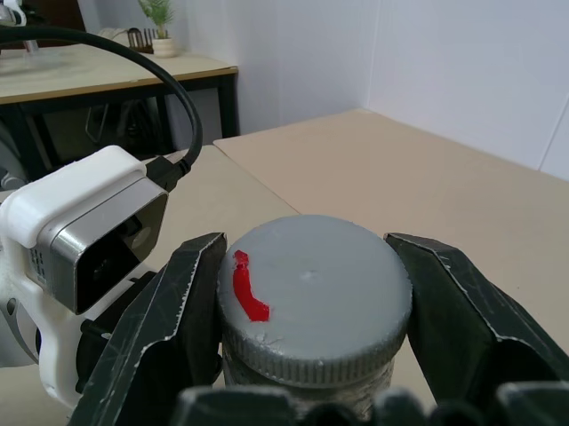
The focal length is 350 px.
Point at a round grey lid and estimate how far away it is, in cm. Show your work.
Position in the image: (332, 284)
Edges: (219, 301), (411, 301)
Apparent size = 411 − 219 = 192 px
Actual size ≈ 4.3 cm
Distance from the camera = focal length × actual size ÷ apparent size = 350 × 4.3 ÷ 192 = 7.8 cm
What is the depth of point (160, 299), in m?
0.064
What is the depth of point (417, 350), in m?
0.080
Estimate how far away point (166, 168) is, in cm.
14.5
